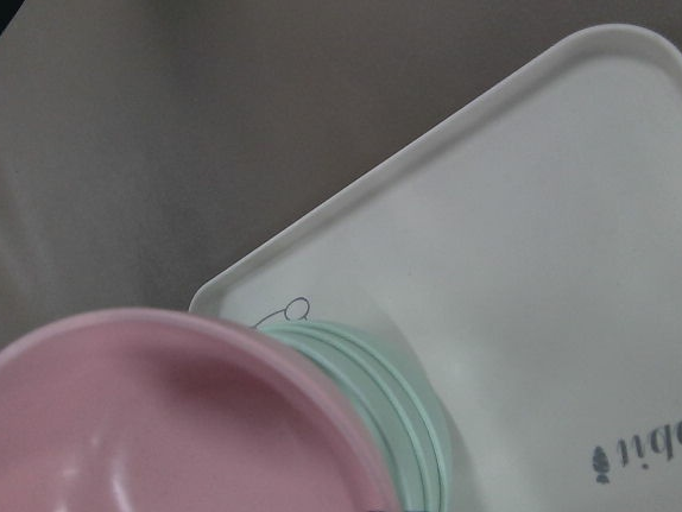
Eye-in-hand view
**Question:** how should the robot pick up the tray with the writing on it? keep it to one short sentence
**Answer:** take the things off it first, then grip it by the raised rim and keep it level.

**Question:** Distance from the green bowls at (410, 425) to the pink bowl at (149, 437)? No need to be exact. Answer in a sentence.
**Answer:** I'd say 12 centimetres.

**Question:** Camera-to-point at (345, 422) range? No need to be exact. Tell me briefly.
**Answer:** 19 centimetres, roughly.

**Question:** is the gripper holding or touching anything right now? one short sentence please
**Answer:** the gripper's fingers aren't clearly in view, so i can't tell if it's holding or touching anything.

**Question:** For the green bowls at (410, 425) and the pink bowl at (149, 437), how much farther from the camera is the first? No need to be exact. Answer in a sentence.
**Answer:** My estimate is 5 centimetres.

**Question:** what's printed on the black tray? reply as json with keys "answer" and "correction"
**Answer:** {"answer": "dark lettering and a small line drawing, both only partly visible", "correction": "the tray is white, not black"}

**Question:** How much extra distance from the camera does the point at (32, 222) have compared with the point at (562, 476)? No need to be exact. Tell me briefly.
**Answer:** 18 centimetres, approximately.

